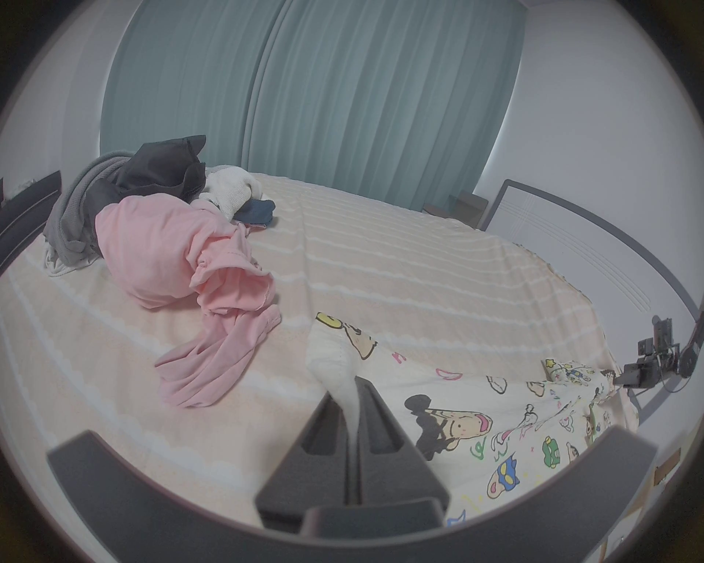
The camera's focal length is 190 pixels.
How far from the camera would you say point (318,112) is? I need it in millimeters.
Somewhere near 933mm.
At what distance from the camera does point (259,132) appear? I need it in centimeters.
I'd estimate 95cm.
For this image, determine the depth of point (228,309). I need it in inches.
Approximately 6in.
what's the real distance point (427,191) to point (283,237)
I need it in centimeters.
approx 141cm
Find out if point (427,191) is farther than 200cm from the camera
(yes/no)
no
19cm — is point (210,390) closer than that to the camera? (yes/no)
yes
